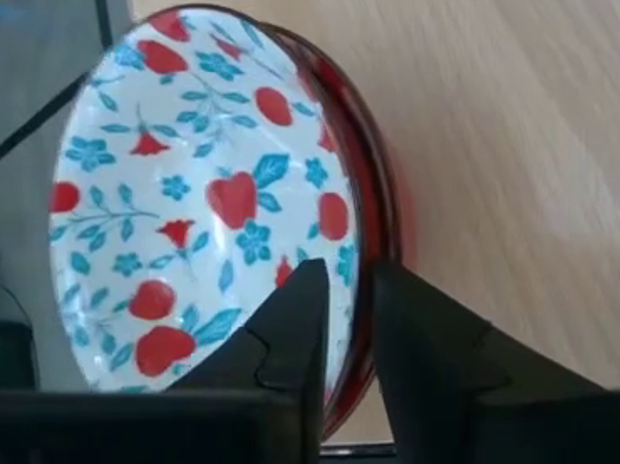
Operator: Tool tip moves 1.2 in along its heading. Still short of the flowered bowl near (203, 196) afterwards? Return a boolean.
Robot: true
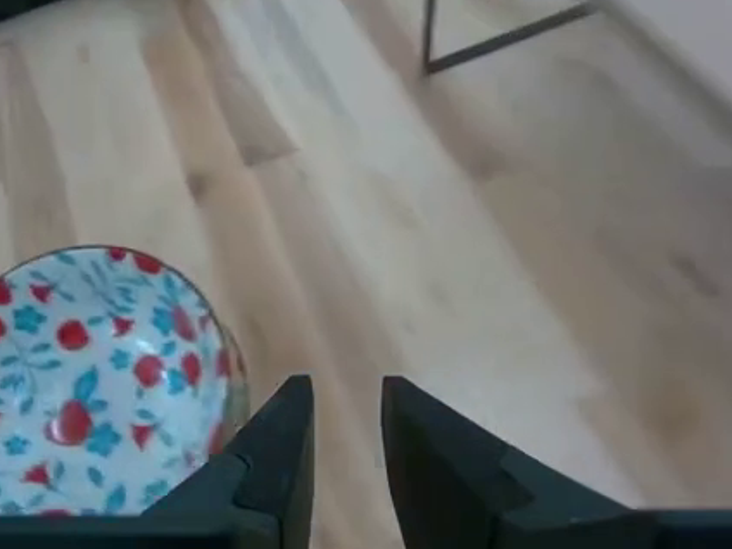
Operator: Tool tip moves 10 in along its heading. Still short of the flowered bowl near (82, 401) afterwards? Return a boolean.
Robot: false
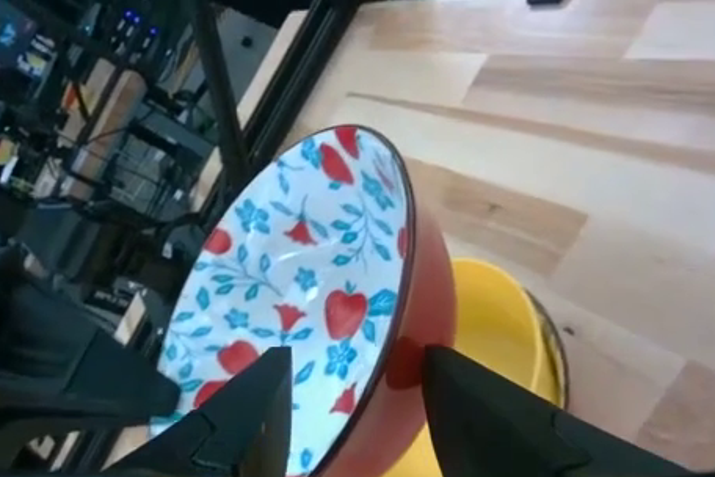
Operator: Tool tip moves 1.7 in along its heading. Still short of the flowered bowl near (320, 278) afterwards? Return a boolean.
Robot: true
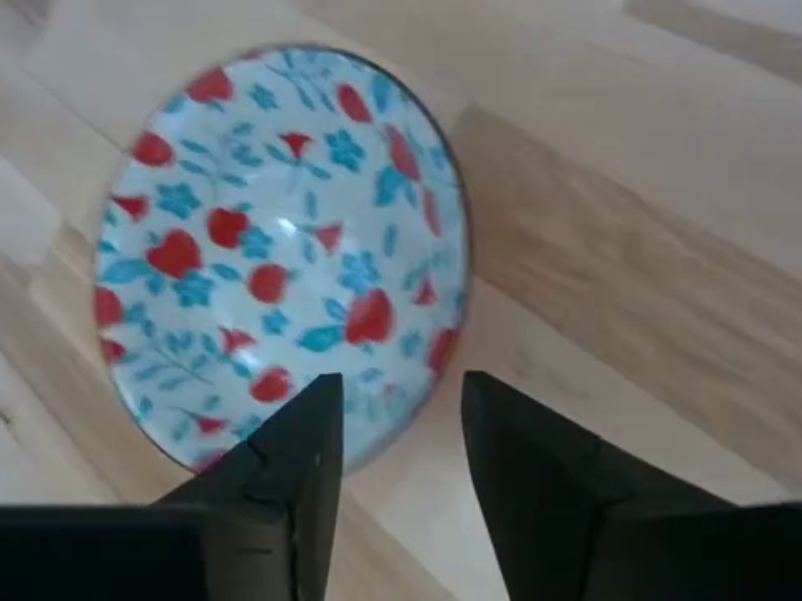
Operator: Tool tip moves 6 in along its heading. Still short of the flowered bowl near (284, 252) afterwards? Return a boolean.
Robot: false
